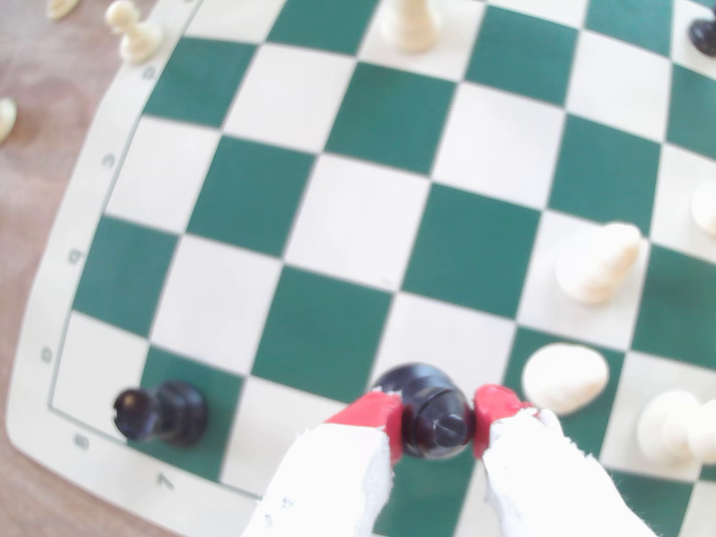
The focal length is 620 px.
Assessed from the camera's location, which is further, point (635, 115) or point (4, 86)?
point (4, 86)

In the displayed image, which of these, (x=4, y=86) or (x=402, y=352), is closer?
(x=402, y=352)

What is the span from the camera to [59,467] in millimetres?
185

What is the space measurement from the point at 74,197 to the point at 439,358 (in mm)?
145

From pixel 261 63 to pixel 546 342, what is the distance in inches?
5.32

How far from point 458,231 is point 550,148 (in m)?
0.041

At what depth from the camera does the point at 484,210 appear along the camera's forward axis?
0.184 m

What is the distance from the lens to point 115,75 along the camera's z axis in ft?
0.705

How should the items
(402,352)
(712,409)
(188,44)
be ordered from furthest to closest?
(188,44) → (402,352) → (712,409)

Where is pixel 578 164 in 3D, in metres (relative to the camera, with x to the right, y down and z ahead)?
(0.069, -0.034, 0.183)

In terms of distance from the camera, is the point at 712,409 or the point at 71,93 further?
the point at 71,93

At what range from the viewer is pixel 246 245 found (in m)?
0.192

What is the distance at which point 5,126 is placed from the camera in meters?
0.213

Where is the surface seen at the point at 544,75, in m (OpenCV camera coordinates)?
(0.062, -0.066, 0.191)

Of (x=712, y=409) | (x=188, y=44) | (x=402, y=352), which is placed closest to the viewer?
(x=712, y=409)

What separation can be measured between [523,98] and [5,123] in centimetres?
21.2

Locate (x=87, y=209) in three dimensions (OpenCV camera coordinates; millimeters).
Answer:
(-101, -22, 203)

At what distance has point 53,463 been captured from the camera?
186mm

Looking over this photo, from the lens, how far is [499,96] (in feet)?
0.628

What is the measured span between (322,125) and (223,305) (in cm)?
6.6

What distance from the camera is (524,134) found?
188 mm

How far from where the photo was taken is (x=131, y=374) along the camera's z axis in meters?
0.188

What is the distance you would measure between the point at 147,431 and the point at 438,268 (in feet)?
0.320
